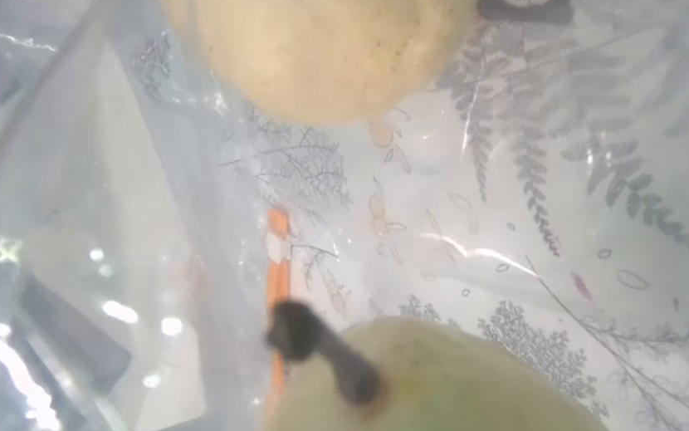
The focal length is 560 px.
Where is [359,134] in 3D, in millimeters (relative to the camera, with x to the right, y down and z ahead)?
(7, -27, 211)

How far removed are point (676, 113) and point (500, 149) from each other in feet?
0.17

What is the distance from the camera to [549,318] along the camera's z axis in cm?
15.9

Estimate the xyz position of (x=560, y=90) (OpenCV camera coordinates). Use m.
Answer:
(0.054, -0.029, 0.135)

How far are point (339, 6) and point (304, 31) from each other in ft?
0.04

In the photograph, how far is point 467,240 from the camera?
17.8 cm

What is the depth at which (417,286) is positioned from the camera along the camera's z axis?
8.20 inches

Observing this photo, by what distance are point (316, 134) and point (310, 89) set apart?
7.3 centimetres

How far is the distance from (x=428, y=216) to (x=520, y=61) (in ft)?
0.21

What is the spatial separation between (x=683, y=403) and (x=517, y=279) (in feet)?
0.18

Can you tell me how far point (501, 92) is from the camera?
0.494 ft

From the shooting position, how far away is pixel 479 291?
180 mm

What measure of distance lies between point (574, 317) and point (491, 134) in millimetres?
54

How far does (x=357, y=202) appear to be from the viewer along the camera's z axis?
8.80 inches

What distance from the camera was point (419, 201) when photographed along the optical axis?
19.2 cm

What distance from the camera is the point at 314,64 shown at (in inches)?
6.11

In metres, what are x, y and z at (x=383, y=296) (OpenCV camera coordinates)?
(0.017, 0.032, 0.229)

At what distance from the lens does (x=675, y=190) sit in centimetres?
11.8
